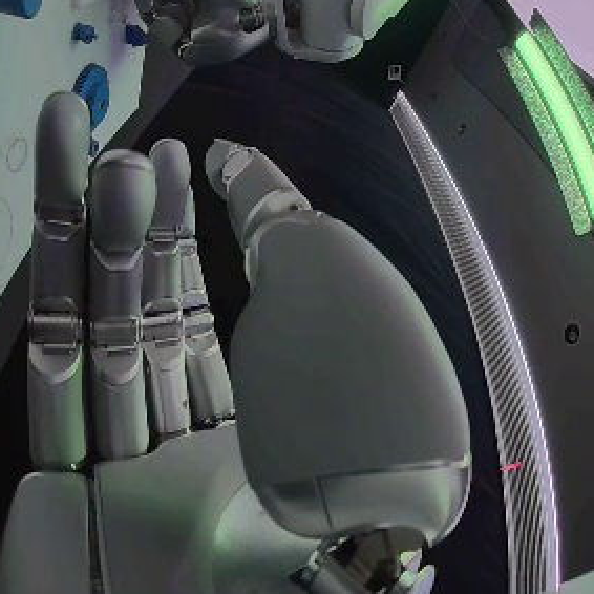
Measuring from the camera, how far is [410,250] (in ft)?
4.772

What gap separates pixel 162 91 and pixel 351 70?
2.620 m

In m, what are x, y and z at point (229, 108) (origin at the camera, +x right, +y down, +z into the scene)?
(-0.321, -0.776, 1.278)

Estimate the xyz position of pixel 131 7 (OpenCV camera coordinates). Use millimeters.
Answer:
(-170, -256, 204)

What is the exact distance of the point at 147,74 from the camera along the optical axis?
34.5 centimetres

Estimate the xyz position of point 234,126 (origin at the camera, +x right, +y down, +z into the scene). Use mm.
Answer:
(-284, -653, 1222)

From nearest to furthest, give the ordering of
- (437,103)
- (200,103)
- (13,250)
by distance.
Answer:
(13,250) → (200,103) → (437,103)

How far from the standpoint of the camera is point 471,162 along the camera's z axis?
1.575 m

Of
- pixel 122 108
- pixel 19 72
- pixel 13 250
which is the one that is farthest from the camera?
pixel 122 108

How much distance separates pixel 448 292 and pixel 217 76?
5.323 ft

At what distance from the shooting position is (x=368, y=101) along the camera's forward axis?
2.360 meters

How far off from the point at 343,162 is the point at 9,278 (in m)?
1.587

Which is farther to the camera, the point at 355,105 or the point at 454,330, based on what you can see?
the point at 355,105

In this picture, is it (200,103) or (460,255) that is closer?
(200,103)

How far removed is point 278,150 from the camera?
4.249ft

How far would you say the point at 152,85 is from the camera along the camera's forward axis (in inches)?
15.04

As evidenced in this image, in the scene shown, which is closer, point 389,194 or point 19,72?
point 19,72

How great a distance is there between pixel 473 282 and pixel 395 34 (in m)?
2.065

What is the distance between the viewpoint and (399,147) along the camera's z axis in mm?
2123

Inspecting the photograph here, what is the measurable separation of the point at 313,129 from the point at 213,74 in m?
0.653

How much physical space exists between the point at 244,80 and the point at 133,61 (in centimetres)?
147.6

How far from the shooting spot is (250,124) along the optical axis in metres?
1.288

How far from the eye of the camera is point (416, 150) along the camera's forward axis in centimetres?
207.9
